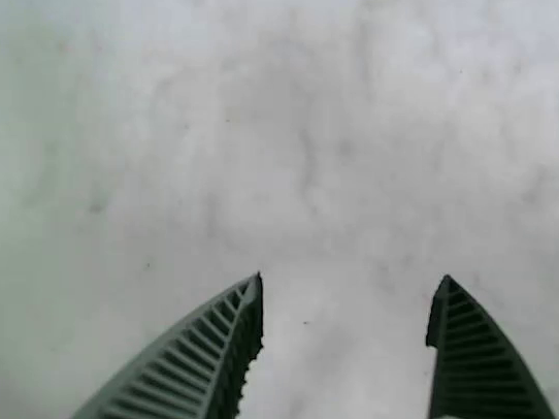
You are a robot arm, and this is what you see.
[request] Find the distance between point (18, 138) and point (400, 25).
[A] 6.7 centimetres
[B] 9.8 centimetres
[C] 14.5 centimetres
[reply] C
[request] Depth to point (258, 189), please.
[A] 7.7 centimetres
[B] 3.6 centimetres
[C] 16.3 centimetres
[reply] C
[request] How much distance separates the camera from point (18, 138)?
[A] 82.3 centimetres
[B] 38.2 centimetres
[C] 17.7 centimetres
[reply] C
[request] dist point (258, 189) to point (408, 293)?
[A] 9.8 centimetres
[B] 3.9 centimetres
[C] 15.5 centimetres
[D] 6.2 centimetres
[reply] D
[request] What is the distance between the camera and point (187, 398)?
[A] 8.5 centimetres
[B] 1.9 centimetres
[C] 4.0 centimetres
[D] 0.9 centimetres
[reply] A
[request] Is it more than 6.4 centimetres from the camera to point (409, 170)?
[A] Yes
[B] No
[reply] A
